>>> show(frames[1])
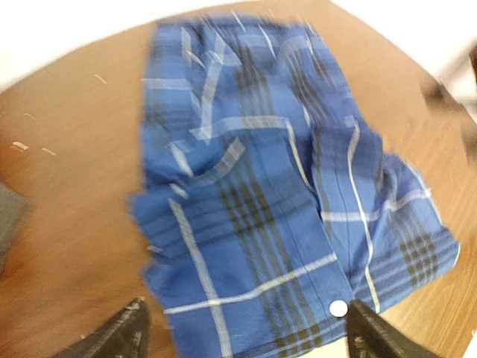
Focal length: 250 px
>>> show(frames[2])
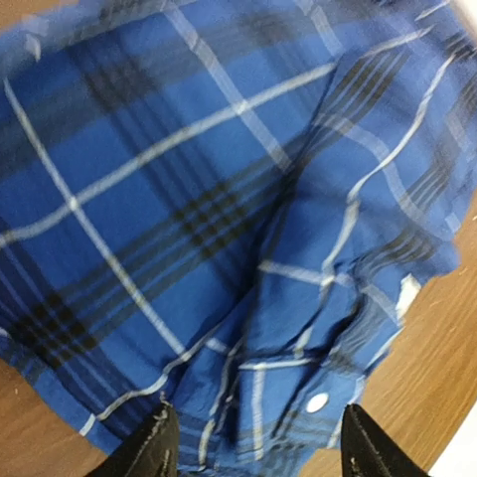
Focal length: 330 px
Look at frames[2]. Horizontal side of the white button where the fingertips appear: left
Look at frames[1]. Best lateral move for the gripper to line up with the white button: right.
